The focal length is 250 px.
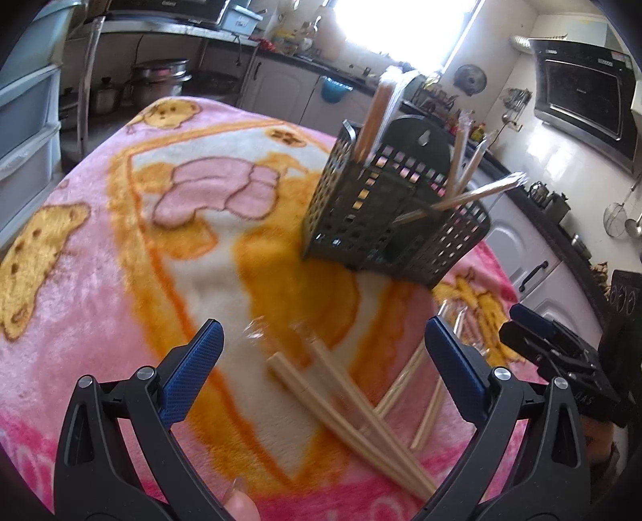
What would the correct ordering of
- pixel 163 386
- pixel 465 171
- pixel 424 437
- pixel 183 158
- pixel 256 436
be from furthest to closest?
pixel 183 158, pixel 465 171, pixel 424 437, pixel 256 436, pixel 163 386

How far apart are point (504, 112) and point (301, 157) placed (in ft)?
6.659

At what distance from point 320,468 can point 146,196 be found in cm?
28.1

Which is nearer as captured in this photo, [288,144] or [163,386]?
[163,386]

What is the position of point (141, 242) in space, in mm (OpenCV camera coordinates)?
(-152, -11, 171)

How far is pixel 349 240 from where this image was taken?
230 mm

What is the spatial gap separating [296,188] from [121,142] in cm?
28.6

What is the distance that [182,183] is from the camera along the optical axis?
24.1cm

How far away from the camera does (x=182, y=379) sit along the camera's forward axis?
68mm

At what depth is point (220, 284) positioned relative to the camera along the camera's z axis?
18.0 cm

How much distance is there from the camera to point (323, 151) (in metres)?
0.471

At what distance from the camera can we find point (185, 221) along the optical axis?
0.207 m

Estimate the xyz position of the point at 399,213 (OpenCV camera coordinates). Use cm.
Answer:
(6.9, -3.7, 20.7)

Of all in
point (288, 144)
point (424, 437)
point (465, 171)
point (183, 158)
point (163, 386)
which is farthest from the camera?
point (288, 144)

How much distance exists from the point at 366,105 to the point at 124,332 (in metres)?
1.549

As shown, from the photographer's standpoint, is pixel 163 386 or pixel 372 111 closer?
pixel 163 386

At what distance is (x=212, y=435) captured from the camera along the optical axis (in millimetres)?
105

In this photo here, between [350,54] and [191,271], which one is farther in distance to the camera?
[350,54]

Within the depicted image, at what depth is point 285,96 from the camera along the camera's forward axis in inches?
50.08

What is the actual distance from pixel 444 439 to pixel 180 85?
44.59 inches

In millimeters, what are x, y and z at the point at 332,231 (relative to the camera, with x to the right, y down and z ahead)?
(10, -21, 221)

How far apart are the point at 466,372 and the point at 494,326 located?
1.030ft

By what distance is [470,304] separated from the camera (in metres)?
0.304
